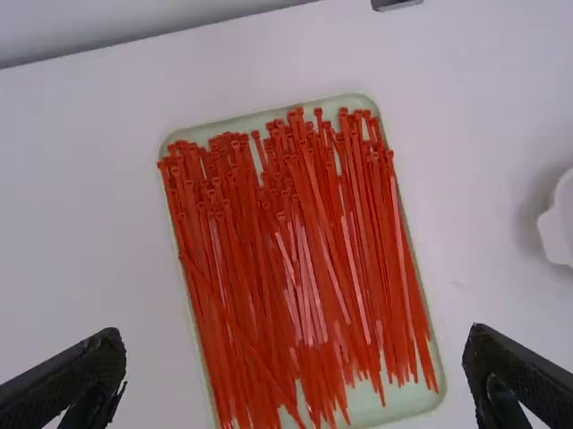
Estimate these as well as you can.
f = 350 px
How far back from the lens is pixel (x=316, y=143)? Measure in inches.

Depth: 16.0 in.

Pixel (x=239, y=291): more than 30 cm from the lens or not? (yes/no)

yes

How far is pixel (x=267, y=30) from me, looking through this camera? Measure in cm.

Depth: 42.5 cm.

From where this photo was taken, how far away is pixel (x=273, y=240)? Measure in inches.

Maybe 15.7 in.

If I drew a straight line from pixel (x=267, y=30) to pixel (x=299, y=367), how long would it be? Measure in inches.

15.8 in or so.

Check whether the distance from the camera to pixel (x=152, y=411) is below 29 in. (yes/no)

yes

